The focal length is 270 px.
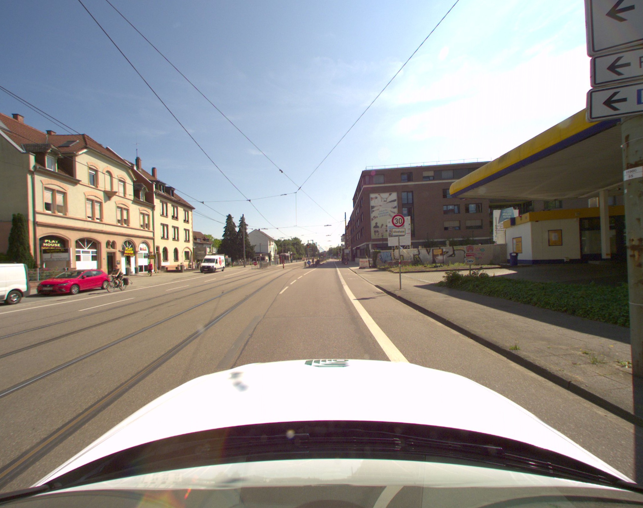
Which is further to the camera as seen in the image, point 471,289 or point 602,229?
point 602,229

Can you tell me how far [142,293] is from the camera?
14.7 meters

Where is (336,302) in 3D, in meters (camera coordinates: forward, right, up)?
(9.37, 0.54, -1.68)

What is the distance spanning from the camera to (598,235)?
16867 mm

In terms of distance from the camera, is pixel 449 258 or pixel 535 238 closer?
pixel 535 238

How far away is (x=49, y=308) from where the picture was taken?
10612 millimetres

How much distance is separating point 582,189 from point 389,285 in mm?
13464

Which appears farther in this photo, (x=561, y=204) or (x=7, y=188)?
(x=561, y=204)

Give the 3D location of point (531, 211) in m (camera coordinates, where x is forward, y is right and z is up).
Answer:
(17.89, 14.04, 2.77)

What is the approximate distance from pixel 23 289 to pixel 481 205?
56.5m

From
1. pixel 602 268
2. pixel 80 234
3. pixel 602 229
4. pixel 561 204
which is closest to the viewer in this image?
pixel 602 268

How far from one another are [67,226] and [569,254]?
39645 mm

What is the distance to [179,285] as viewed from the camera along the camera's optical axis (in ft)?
65.3

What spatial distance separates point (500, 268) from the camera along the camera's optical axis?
18183 millimetres

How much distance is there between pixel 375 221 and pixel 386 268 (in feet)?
82.2

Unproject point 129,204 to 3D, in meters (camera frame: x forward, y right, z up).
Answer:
(32.75, -23.29, 5.94)

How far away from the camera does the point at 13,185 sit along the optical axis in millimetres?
21113

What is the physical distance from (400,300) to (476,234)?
45517 millimetres

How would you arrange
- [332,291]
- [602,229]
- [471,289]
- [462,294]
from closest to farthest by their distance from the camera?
[462,294] < [471,289] < [332,291] < [602,229]

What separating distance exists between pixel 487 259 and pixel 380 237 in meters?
27.0

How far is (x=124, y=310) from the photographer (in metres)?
8.97

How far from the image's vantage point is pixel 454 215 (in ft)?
158

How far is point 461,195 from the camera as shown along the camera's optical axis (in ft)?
54.2
